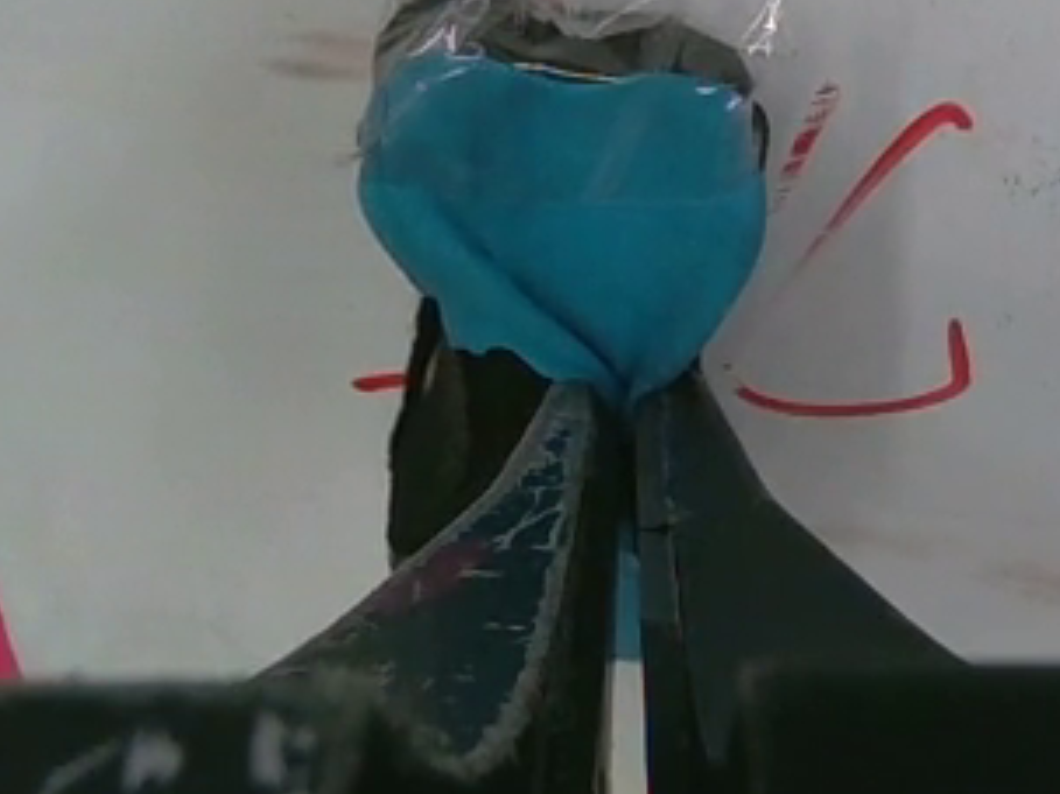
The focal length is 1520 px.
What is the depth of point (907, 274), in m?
0.145
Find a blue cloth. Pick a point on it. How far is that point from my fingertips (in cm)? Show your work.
Where the fingertips would meet: at (642, 394), depth: about 14.9 cm
Blue cloth: at (564, 194), depth: about 12.7 cm
Ahead = object depth - fingertip depth = 12.7 - 14.9 = -2.2 cm
Right of the fingertips: about -0.6 cm
Down from the fingertips: about -2.0 cm
Total distance = sqrt(ahead^2 + right^2 + down^2) = sqrt((-2.2)^2 + (-0.6)^2 + (-2.0)^2) = 3.0 cm
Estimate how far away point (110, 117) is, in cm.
14.1
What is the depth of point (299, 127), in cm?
14.2
